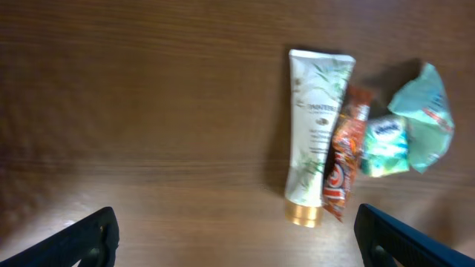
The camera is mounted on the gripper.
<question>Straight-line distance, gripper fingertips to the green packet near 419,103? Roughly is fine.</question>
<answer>290 millimetres.</answer>
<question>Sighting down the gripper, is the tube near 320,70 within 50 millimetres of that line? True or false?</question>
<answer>False.</answer>
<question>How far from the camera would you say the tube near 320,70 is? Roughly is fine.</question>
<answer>287 millimetres.</answer>
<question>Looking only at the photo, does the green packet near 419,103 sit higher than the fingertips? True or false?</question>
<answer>True.</answer>
